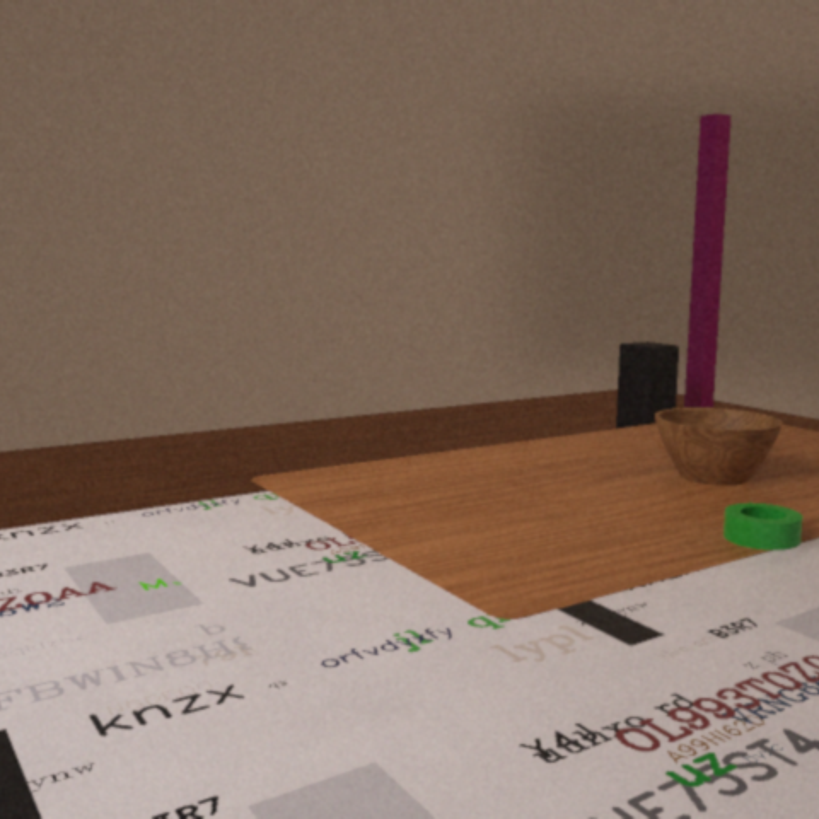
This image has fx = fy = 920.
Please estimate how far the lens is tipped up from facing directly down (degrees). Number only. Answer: 80
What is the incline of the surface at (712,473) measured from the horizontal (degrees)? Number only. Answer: 59
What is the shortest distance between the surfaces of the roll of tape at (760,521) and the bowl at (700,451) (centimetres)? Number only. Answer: 10.5
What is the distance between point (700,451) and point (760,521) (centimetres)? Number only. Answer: 16.1
